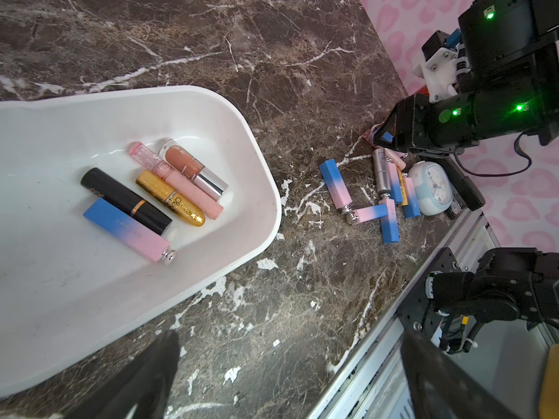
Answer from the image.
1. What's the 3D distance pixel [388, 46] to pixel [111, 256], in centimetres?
72.9cm
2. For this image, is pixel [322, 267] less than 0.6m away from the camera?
Yep
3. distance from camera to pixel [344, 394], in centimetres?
29.0cm
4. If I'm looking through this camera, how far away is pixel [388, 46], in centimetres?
60.0cm
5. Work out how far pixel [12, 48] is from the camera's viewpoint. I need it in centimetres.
23.1cm
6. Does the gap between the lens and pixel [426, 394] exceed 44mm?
Yep
